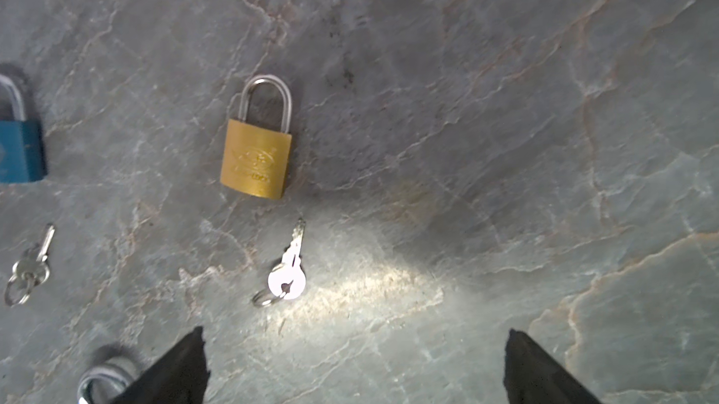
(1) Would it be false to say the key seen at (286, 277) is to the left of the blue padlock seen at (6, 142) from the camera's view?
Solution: yes
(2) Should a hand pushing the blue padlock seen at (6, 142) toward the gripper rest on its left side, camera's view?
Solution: yes
